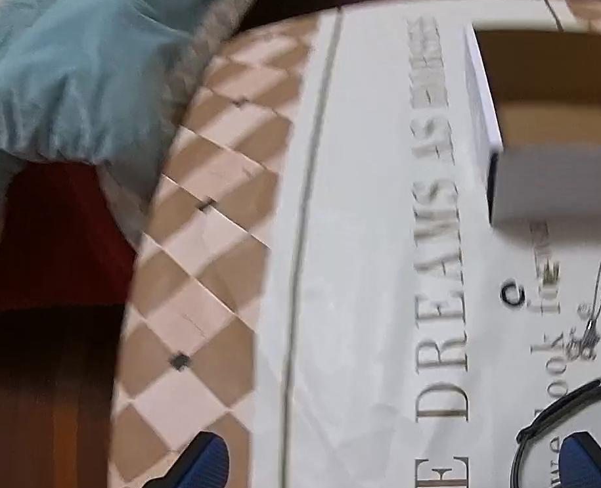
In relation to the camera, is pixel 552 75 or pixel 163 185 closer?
pixel 552 75

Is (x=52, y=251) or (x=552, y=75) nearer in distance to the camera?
(x=552, y=75)

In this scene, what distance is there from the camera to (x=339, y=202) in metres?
0.27

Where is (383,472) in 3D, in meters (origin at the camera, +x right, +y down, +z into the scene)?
(0.039, 0.116, 0.178)

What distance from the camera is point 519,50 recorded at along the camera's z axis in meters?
0.23

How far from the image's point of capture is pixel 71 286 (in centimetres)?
63.1

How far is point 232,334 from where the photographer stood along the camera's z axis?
0.25 metres

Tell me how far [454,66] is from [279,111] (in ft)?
0.50

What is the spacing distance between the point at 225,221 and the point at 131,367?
12.7 cm

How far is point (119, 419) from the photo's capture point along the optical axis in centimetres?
25.2

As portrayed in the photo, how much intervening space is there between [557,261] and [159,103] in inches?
16.00

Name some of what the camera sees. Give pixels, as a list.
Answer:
- teal blanket (58, 55)
- small black ring (511, 295)

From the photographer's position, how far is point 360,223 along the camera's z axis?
0.833ft

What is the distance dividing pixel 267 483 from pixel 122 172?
1.068 feet

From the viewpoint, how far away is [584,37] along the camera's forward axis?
200mm

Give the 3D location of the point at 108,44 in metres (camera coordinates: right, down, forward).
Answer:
(-0.209, -0.212, 0.349)

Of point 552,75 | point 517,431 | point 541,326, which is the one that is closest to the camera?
point 517,431

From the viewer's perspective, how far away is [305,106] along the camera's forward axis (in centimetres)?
33.1
